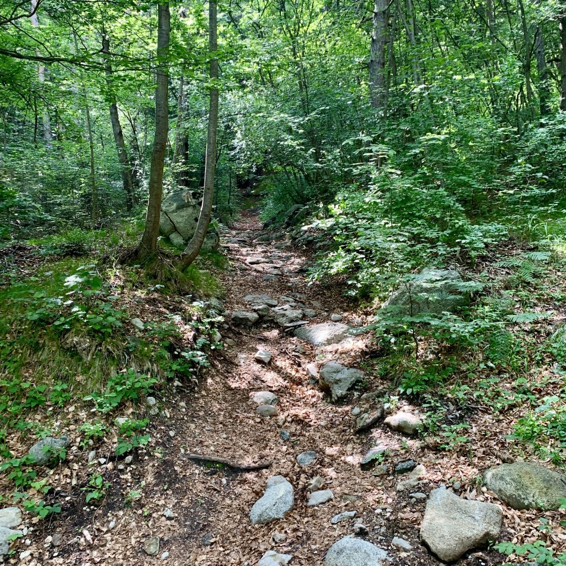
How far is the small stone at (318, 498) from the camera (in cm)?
323.6
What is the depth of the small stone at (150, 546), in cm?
291.0
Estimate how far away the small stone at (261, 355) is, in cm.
558.0
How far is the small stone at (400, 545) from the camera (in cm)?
256.4
